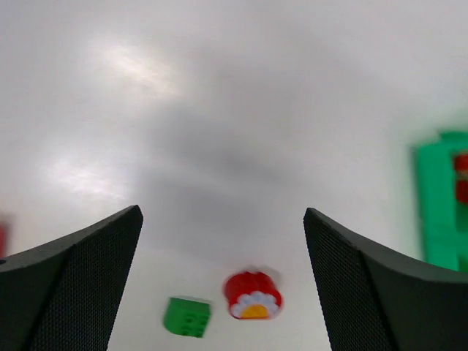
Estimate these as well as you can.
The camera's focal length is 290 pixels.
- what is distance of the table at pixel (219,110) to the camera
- 28.1 centimeters
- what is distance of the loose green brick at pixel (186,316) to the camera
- 30.7 centimeters
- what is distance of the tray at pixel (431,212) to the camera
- 33.1 centimeters
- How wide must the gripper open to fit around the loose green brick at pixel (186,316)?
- 4.8 centimeters
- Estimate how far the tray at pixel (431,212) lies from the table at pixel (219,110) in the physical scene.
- 27.3 centimeters
